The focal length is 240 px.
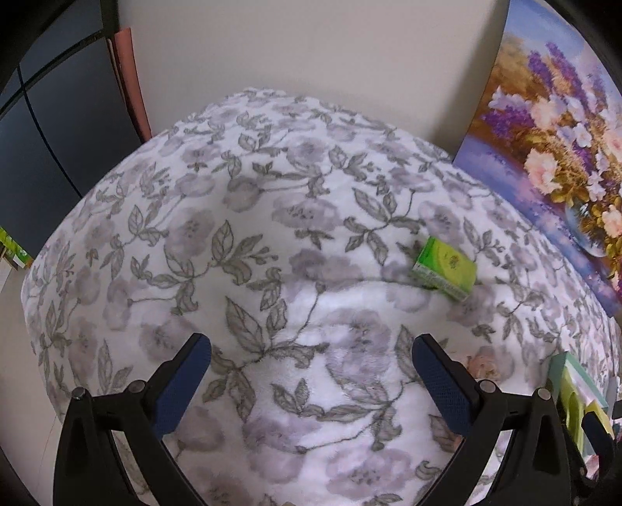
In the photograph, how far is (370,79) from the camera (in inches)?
13.83

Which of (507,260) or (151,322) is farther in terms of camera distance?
(507,260)

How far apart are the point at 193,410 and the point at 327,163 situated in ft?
1.069

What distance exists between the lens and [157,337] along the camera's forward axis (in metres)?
0.184

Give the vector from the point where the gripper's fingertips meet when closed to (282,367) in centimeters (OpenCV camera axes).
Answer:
(-2.2, 4.7, 5.2)

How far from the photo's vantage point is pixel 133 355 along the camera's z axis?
172 mm

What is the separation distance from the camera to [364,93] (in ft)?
1.253

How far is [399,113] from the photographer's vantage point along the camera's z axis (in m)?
0.377

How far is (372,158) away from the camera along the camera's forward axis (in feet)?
1.043

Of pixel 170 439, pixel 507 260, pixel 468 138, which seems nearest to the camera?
pixel 170 439

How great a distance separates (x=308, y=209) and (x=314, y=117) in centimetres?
23.4

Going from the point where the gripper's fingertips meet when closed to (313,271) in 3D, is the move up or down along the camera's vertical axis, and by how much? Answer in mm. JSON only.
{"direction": "up", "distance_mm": 31}

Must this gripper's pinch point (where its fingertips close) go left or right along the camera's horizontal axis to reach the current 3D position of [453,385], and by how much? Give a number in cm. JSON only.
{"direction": "right", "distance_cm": 5.3}

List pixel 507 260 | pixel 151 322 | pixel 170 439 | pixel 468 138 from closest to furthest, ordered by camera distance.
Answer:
pixel 170 439 < pixel 151 322 < pixel 507 260 < pixel 468 138

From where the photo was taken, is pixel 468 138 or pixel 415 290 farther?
pixel 468 138

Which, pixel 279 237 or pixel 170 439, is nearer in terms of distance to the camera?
pixel 170 439

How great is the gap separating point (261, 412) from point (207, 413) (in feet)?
0.154

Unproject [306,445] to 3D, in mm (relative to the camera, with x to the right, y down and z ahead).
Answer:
(-3, 141, 151)

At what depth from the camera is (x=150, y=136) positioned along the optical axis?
1.013 m

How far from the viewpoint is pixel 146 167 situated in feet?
0.994

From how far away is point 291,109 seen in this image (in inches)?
15.29

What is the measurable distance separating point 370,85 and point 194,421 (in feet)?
1.887

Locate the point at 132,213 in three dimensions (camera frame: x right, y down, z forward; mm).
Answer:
(-244, -75, 255)

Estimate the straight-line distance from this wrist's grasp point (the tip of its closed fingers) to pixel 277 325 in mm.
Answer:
76

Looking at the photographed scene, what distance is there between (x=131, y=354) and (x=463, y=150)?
1.759ft

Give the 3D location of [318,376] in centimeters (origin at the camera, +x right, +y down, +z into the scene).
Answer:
(0.7, 8.9, 18.0)

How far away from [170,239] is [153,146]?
0.839 feet
